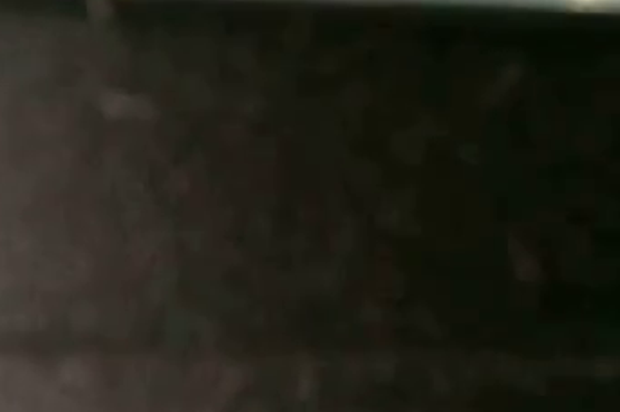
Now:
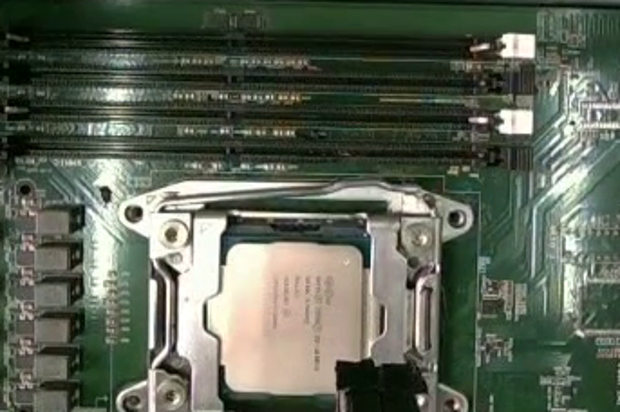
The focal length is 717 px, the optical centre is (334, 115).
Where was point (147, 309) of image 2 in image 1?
out of view
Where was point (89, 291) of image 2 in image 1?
out of view
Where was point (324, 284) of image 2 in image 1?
out of view
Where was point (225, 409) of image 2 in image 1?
out of view
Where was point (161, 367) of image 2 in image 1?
out of view
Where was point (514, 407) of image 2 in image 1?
out of view
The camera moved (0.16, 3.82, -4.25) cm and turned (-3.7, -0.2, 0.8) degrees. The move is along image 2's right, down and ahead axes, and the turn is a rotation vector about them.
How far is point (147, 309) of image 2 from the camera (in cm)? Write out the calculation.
In image 1: out of view, so can't triangulate
Depth by eye: about 20.8 cm
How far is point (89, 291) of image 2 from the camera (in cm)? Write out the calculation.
In image 1: out of view, so can't triangulate
Depth by eye: about 20.8 cm
